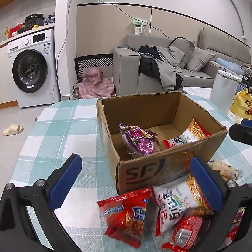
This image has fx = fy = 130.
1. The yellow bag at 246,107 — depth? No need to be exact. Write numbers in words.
Twenty-six inches
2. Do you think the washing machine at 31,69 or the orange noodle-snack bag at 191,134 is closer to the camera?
The orange noodle-snack bag
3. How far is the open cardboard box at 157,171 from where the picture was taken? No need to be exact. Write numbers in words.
Eight inches
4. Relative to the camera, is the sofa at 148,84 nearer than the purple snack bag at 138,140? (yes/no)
No
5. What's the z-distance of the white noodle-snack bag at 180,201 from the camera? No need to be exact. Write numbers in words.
Seven inches
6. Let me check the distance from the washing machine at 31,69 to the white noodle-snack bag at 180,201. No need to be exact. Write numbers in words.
Seventy-four inches
